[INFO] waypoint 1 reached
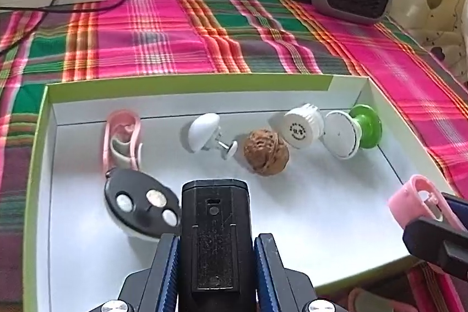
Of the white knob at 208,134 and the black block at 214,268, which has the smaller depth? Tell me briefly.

The black block, by the look of it.

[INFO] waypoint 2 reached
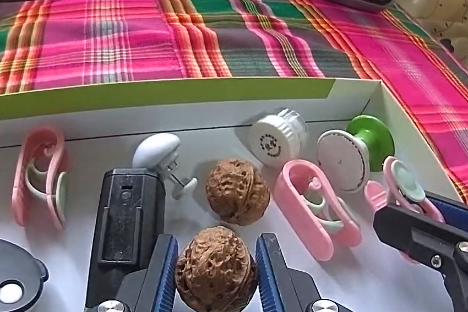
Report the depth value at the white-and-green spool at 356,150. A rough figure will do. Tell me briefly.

6 inches, roughly.

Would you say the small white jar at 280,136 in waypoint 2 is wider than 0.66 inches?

Yes.

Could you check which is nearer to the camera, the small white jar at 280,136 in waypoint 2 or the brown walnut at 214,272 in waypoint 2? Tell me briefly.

Should be the brown walnut.

